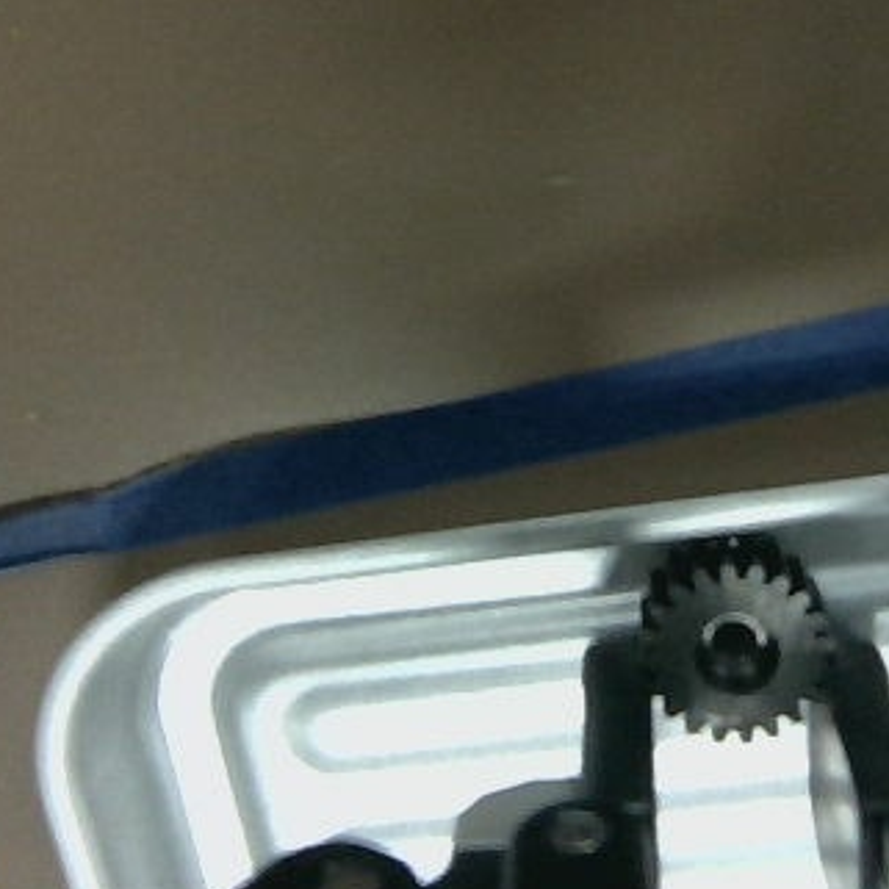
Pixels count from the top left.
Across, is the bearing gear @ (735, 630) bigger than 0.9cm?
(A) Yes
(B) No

A

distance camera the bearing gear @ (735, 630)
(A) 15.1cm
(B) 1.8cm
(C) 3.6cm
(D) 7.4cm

A

